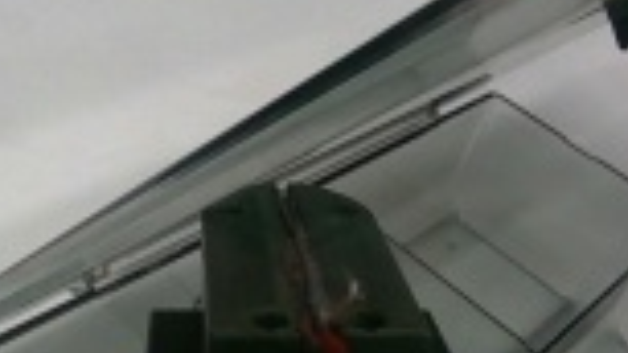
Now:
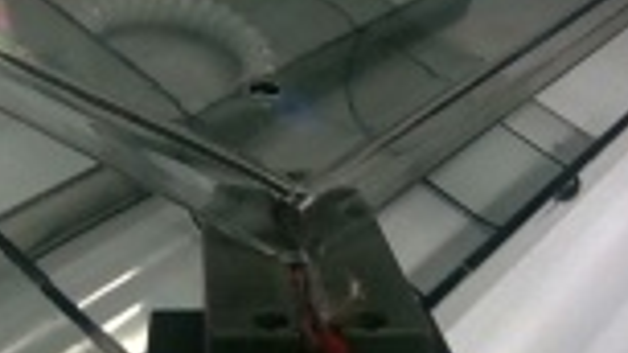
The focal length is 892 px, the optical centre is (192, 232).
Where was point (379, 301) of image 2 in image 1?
on the gripper
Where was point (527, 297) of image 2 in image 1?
out of view
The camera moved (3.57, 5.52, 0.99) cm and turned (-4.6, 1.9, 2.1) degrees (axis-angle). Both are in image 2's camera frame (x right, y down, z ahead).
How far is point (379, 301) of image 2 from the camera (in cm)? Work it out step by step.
Same point in image 1: it moves with the camera, so can't triangulate
Depth by eye ~ 8.4 cm
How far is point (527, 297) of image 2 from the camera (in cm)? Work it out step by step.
Same point in image 1: out of view, so can't triangulate
Depth by eye ~ 19.3 cm
